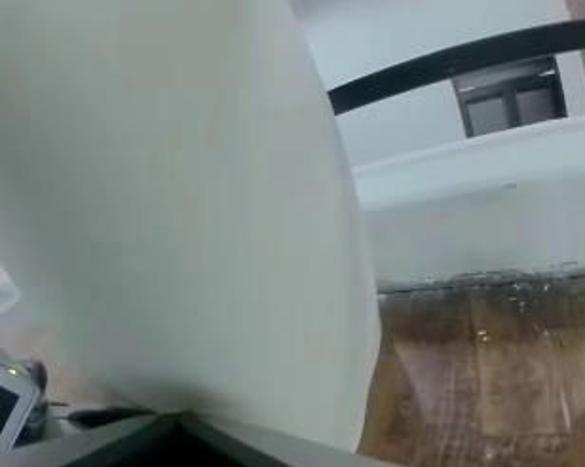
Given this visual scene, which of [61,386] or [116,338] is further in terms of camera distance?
[61,386]

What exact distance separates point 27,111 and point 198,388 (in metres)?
0.121

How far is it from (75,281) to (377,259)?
14.23 inches

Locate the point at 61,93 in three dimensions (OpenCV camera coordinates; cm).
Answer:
(-6.7, -4.7, 6.6)

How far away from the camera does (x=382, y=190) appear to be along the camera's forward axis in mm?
409

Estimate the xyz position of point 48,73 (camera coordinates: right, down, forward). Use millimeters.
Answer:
(-71, -55, 64)

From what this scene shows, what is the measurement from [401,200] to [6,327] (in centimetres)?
150.5

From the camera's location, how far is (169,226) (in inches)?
3.66

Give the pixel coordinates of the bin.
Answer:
(128,164)

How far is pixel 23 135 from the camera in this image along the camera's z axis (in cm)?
6.3

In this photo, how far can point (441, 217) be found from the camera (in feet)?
1.151

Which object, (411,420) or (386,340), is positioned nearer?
(411,420)

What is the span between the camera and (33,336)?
2.079 feet

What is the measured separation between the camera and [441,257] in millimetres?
366

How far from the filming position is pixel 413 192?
1.193 ft

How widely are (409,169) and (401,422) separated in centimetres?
35.3

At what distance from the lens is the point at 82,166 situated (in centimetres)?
7.7

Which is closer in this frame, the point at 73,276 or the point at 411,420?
the point at 73,276
